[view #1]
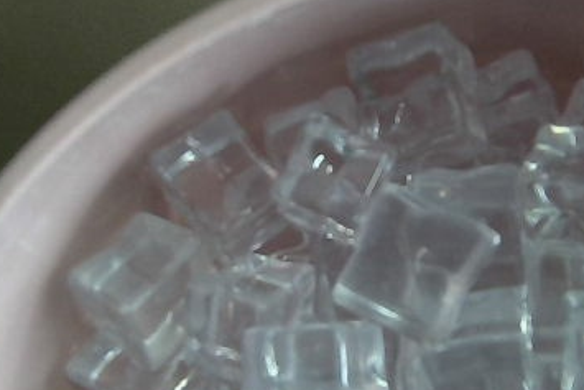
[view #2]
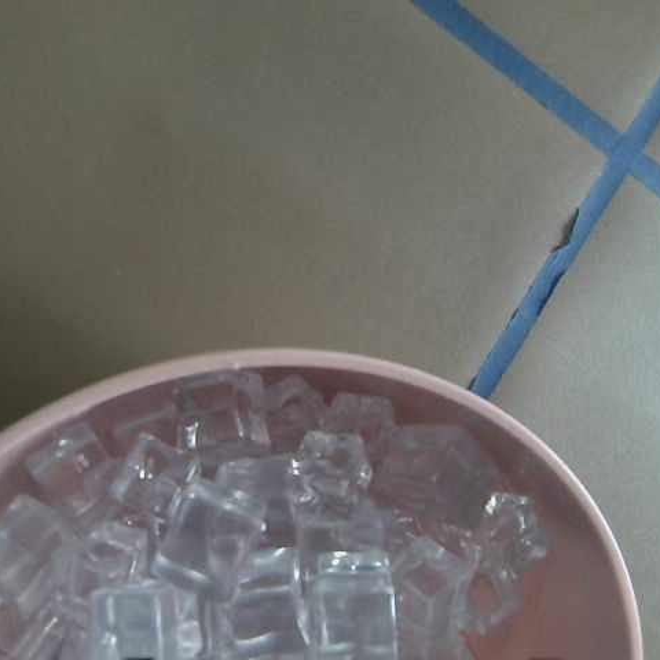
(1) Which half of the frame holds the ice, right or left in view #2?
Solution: Left.
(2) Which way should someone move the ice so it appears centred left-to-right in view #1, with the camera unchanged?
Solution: Left.
